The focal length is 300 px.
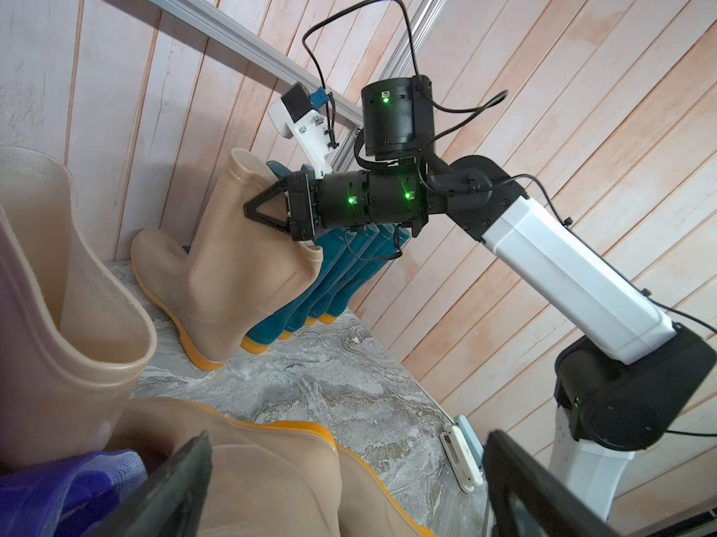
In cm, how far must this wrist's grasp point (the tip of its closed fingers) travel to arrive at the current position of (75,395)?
12.6

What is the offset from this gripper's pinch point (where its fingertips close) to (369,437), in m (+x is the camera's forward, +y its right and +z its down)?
(0.422, 0.021, 0.222)

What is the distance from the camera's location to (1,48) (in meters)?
0.282

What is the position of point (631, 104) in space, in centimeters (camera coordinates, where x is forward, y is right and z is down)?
(56.6, 48.9, -27.7)

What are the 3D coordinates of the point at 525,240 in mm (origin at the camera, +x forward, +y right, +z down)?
(276, 149, -23)

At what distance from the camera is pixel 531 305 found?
676 millimetres

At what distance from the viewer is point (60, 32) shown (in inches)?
12.03

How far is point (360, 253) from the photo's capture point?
0.482 metres

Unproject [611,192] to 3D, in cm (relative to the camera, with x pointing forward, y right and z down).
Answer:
(59.5, 48.2, -13.5)

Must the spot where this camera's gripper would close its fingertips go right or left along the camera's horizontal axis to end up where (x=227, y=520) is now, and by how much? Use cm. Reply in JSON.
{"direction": "left", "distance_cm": 7.3}

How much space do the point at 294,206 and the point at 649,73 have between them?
2.220ft

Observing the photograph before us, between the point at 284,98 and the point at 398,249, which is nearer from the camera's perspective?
the point at 284,98

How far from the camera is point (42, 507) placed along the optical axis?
0.130 metres

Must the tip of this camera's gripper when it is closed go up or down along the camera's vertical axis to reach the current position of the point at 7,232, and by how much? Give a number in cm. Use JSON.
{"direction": "up", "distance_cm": 6.8}

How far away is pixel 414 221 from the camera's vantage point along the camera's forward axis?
30.9cm

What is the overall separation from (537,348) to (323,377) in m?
0.481

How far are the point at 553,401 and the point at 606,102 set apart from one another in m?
0.576

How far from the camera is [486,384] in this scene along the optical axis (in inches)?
29.14

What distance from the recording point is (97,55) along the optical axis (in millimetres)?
336

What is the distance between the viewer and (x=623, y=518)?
0.639 meters

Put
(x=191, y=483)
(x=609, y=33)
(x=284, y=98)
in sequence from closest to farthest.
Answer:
(x=191, y=483) < (x=284, y=98) < (x=609, y=33)

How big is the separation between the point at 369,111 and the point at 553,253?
204 millimetres

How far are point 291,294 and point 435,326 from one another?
1.660ft

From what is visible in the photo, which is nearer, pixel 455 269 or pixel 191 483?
pixel 191 483

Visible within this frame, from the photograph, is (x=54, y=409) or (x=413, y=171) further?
(x=413, y=171)

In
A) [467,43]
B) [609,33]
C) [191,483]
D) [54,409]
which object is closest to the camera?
[191,483]

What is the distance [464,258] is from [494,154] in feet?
0.730
